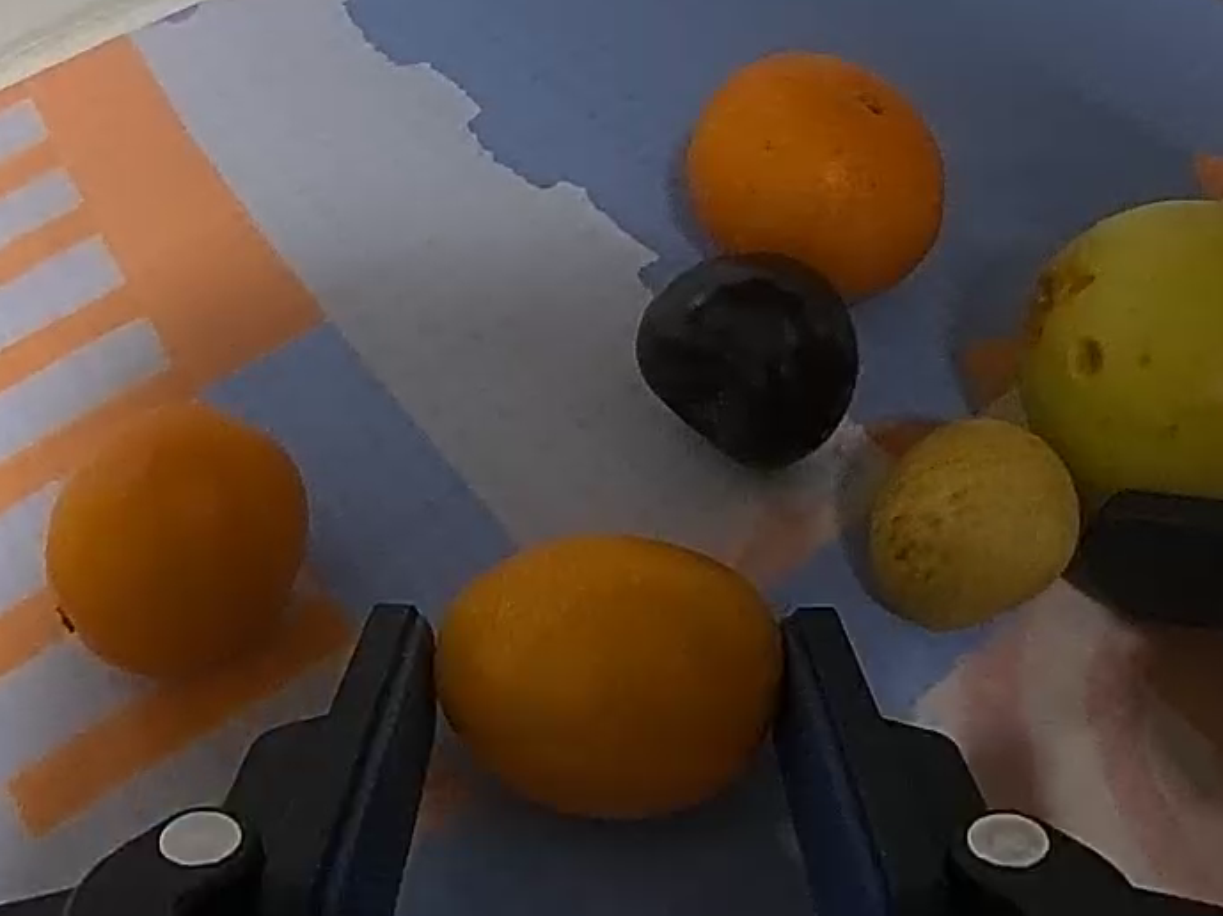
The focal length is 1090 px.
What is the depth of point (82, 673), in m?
0.131
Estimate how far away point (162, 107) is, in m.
0.208
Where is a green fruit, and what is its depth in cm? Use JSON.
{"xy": [1200, 350], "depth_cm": 11.4}
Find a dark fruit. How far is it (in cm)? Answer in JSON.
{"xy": [748, 350], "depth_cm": 14.0}
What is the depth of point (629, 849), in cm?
11.8
